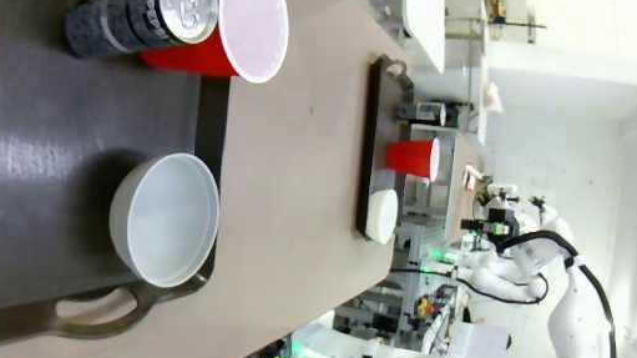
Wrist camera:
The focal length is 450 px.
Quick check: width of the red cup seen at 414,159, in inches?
Approx. 3.0 inches
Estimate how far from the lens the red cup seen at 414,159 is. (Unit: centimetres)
Approx. 96.5 centimetres
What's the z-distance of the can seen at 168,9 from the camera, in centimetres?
Approx. 24.3 centimetres
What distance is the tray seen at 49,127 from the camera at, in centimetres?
Approx. 30.6 centimetres
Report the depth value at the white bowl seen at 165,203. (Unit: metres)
Approx. 0.409 metres
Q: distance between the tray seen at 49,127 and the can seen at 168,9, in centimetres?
Approx. 13.4 centimetres
